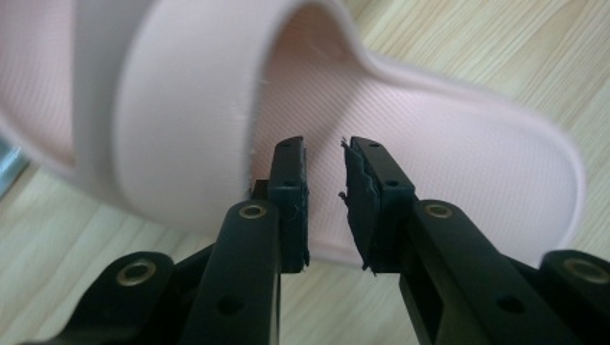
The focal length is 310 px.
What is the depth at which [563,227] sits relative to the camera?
0.164 meters

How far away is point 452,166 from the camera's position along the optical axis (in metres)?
0.162

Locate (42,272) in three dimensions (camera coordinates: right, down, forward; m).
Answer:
(-0.127, 0.048, 0.150)

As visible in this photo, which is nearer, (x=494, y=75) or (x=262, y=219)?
(x=262, y=219)

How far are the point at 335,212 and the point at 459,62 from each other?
104mm

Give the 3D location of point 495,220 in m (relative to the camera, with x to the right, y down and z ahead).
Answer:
(0.100, 0.025, 0.163)

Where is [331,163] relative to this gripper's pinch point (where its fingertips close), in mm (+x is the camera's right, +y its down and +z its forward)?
(9, 0, 51)

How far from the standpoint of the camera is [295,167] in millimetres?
94

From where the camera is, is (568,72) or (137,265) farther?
(568,72)

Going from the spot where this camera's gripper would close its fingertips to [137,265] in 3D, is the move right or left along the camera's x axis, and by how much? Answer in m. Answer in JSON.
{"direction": "left", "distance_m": 0.038}

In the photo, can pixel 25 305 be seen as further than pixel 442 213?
Yes

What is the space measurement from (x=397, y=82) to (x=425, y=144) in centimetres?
3.5

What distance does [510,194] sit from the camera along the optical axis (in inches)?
6.43

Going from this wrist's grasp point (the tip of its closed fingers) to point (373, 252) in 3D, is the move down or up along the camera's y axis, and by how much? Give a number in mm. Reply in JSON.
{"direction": "down", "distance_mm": 27}

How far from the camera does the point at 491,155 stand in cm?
16.3

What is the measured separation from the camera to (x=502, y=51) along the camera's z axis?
167 millimetres

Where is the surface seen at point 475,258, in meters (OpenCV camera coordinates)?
(0.033, 0.017, 0.061)

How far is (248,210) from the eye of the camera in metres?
0.079

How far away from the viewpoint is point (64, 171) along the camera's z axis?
0.142m

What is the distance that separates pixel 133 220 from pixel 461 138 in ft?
0.563

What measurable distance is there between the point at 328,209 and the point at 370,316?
0.059m

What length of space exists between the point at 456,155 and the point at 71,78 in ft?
0.630

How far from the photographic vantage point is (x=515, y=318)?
0.048 meters

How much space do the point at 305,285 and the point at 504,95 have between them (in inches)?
5.71

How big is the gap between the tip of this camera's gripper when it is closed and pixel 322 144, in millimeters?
51
